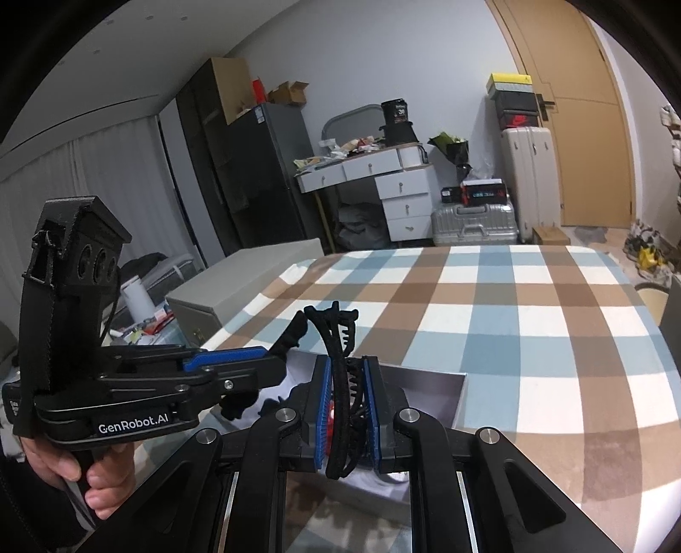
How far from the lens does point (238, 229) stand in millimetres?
2451

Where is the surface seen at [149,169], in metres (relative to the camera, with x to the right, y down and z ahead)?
(-2.498, -1.589, 2.305)

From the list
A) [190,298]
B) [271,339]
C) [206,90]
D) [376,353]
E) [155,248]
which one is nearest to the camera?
[376,353]

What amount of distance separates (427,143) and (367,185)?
612 mm

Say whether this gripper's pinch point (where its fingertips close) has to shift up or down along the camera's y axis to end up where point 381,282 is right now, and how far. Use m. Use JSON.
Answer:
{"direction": "up", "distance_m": 0.060}

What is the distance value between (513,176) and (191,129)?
2.97 m

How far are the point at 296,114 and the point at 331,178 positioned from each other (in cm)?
86.1

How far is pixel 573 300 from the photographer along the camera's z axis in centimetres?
25.5

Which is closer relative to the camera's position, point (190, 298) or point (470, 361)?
point (470, 361)

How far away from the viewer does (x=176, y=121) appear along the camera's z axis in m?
2.01

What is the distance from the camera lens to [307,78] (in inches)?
67.55

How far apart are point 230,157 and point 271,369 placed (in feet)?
8.01

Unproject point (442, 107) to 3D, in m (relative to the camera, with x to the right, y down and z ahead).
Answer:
(0.686, -1.370, 1.461)

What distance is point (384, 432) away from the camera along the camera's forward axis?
0.07m

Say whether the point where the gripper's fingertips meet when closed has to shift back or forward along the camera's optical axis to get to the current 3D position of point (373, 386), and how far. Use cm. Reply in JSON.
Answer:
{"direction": "back", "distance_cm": 3.4}

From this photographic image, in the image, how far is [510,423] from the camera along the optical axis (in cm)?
16.6

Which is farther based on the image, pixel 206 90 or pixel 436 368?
pixel 206 90

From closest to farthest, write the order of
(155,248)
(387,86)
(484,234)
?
(484,234) → (387,86) → (155,248)

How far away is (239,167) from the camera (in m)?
1.96

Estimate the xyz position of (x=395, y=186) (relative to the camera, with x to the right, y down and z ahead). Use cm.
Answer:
(29.7, -69.2, 154.5)

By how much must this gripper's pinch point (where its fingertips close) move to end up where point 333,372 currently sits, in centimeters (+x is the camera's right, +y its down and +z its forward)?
(-0.8, 0.0, -0.9)

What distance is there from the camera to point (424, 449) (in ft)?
0.20

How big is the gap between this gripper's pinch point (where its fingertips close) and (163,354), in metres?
0.13

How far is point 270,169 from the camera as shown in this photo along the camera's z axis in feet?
6.02

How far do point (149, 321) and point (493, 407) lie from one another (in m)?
1.23

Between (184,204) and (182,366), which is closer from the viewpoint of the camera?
(182,366)

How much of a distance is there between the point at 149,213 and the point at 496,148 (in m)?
3.64
